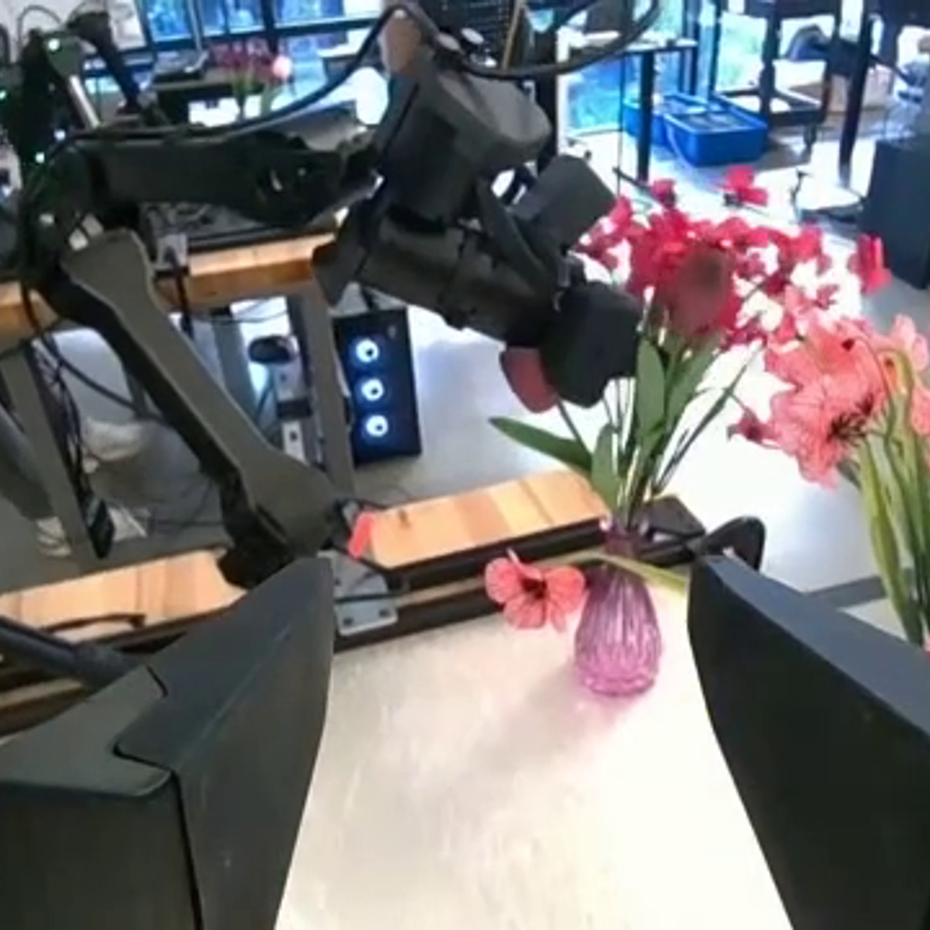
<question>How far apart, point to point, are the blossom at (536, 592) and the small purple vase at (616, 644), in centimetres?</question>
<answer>37.0 centimetres</answer>
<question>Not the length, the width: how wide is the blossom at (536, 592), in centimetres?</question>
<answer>3.4 centimetres</answer>
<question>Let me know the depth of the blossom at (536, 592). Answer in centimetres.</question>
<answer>30.4 centimetres</answer>
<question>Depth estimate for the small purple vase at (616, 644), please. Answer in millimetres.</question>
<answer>648 millimetres</answer>
